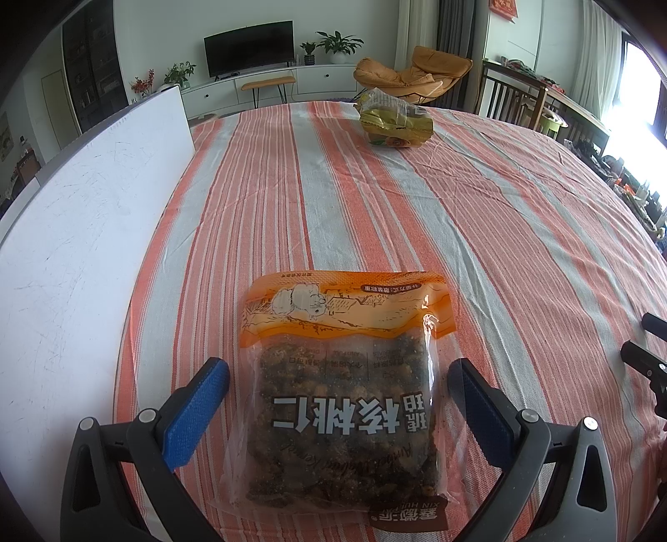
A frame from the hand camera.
In terms of depth, which comes first from the camera: the spot at (312, 167) or the spot at (279, 214)? Answer: spot at (279, 214)
need distance the spot at (472, 235) to the spot at (279, 214)
Use mm. Leave out the unit. Answer: 118
What's the distance from my viewpoint to the spot at (471, 345)? Use mm. Leave out the unit. Answer: 98
Give me the range from the camera to the spot at (537, 305). Use mm. Leave out the unit. Answer: 109
From the viewpoint of this shot, is the spot at (489, 444) under 110 mm away? Reply YES or NO. Answer: YES.
camera to the spot at (472, 235) distance pls
Use mm. Leave out the unit. Answer: 140
Could you work out the distance between the spot at (537, 329) and the spot at (537, 305)? Use mm. Leave out the unit. Answer: 16
